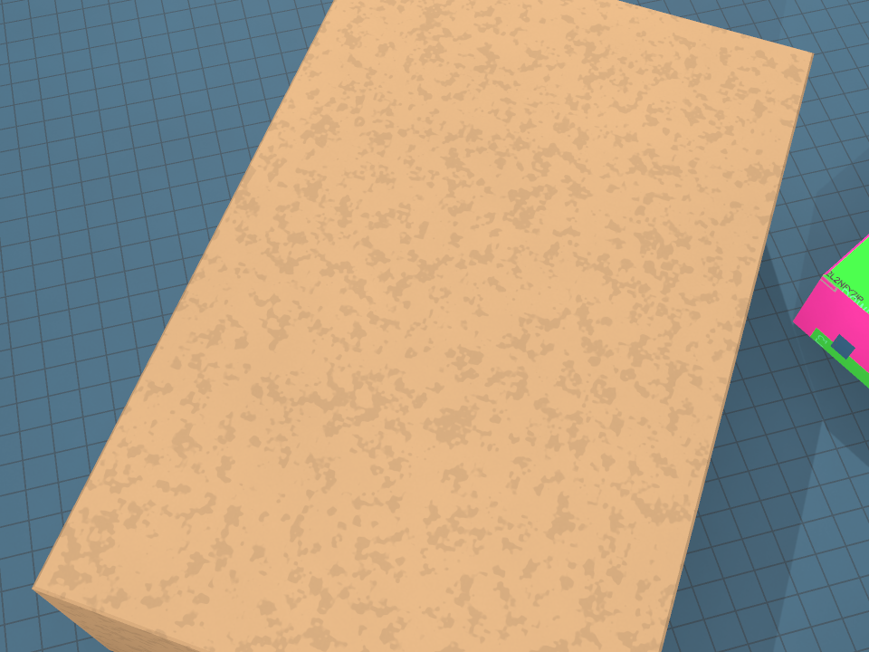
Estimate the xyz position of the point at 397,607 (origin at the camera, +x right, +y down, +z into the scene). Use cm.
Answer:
(-0.9, 7.3, 29.3)

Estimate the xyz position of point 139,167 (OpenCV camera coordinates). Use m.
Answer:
(-0.118, -0.064, 0.453)

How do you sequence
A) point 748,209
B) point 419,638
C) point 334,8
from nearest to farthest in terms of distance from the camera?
point 419,638
point 748,209
point 334,8

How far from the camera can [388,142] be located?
35.8cm

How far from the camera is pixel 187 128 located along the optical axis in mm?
462

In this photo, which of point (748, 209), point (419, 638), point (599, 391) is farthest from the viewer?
point (748, 209)

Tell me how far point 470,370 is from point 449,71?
0.107m

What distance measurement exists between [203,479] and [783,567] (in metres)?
0.200

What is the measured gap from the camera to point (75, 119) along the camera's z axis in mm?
463

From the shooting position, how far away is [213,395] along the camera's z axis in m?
0.319

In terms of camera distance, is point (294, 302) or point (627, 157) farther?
point (627, 157)

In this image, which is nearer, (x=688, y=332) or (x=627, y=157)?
(x=688, y=332)

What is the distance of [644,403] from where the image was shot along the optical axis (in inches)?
12.56

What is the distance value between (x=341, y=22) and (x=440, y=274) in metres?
0.102

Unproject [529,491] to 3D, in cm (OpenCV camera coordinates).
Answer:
(2.6, 4.5, 30.7)

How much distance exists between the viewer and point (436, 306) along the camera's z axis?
1.089 feet

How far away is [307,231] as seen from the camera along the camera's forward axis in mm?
343

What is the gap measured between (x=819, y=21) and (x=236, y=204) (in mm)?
285

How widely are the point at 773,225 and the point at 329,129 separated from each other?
0.188 meters

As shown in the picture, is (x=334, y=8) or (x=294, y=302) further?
(x=334, y=8)

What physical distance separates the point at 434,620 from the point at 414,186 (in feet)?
0.436

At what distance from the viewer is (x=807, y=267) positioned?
1.431 ft

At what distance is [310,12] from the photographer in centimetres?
49.0
